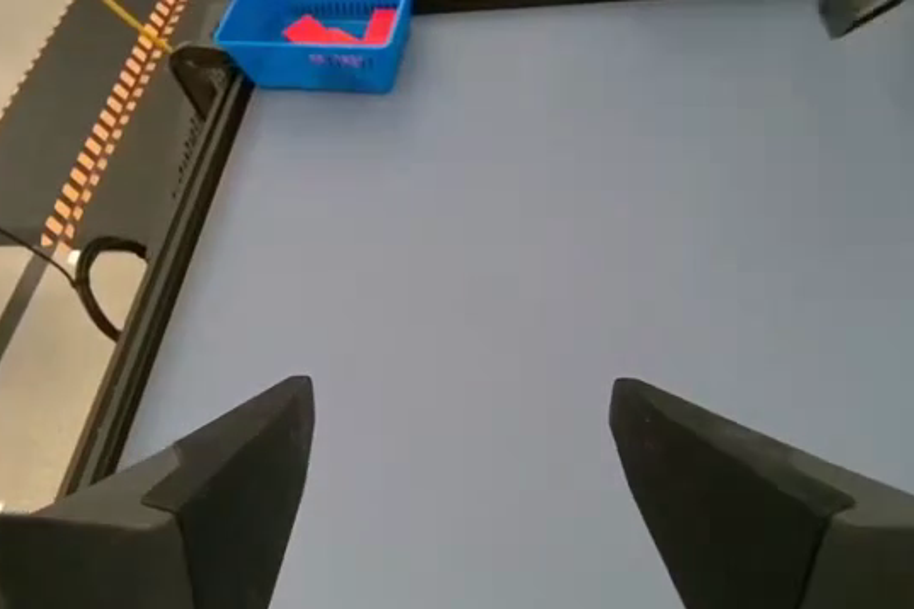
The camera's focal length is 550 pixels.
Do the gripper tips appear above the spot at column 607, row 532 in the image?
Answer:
yes
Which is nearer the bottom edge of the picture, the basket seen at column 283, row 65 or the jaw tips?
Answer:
the jaw tips
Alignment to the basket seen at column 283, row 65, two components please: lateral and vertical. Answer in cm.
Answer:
left 12.0 cm, then up 9.2 cm
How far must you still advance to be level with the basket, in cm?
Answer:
around 40.0 cm
